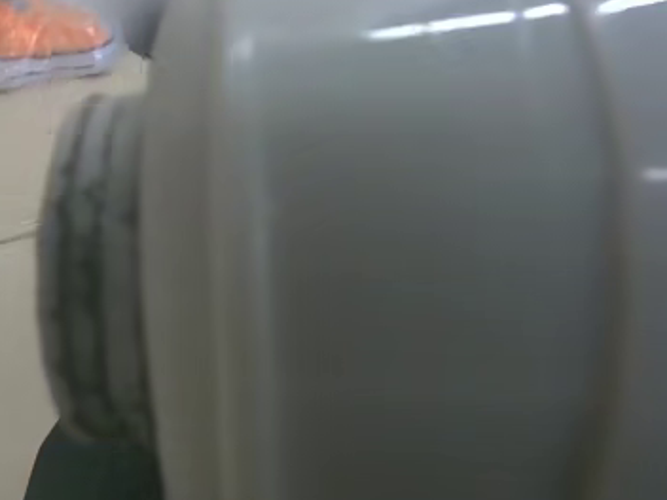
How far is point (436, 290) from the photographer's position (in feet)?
0.20

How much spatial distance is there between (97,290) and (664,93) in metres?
0.05

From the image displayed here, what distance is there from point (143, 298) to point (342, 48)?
0.03 m

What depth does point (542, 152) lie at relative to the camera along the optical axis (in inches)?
2.47

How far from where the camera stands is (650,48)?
6.7 cm

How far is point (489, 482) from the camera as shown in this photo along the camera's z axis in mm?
63

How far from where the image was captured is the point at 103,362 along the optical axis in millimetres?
60

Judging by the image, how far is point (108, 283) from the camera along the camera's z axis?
60 millimetres

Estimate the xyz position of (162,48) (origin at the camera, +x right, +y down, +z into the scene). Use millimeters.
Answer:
(-17, -20, 74)

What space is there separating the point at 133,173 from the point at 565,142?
3.6 centimetres

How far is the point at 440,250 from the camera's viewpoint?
61 millimetres

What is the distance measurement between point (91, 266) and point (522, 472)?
3.9 cm

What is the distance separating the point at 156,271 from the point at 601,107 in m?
0.04

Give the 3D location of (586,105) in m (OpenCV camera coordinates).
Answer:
(0.021, -0.012, 0.064)

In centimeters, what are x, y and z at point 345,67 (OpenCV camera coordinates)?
(0.1, -1.5, 6.1)

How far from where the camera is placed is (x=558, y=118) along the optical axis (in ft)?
0.21

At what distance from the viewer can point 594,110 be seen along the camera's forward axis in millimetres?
64

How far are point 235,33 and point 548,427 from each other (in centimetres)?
4.2
